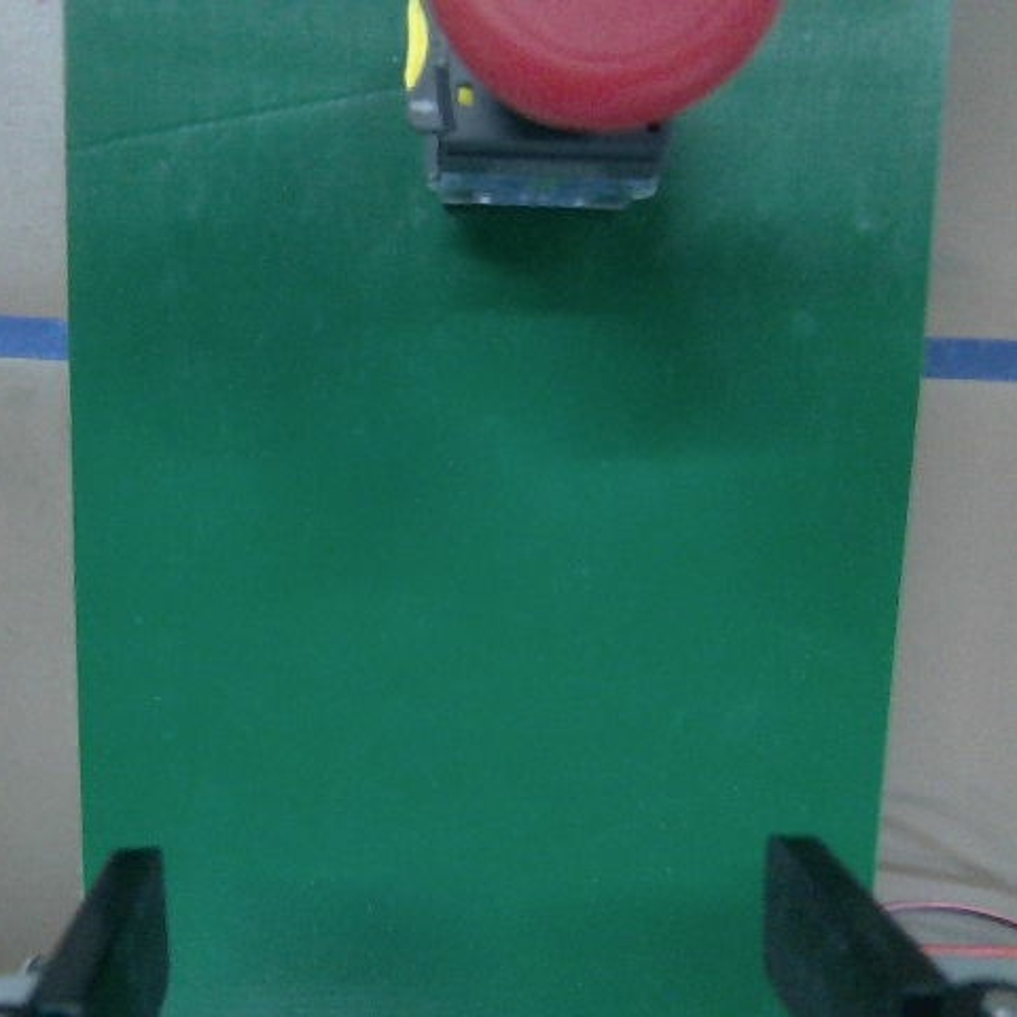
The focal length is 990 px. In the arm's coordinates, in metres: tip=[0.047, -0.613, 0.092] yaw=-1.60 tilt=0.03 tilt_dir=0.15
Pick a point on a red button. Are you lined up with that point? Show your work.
Red button: at (581, 64)
Spot straight below the gripper: (450, 808)
Error right in the image ≈ 0.013 m
Error up in the image ≈ 0.109 m
Image right, in the arm's axes = (cos(yaw), sin(yaw)) = (cos(-1.60), sin(-1.60)) = (-0.029, -1.000)
Image up, in the arm's axes = (-sin(yaw), cos(yaw)) = (1.000, -0.029)
Move = error right × image right + error up × image up = 0.013 × (-0.029, -1.000) + 0.109 × (1.000, -0.029) = (0.109, -0.016) m
Goal = tip + move = (0.047, -0.613) + (0.109, -0.016) = (0.156, -0.629) m
Distance to move = √(0.109² + (-0.016)²) = 0.110 m
Lined up (within 0.02 m)? 0.110 ≥ 0.02, so no
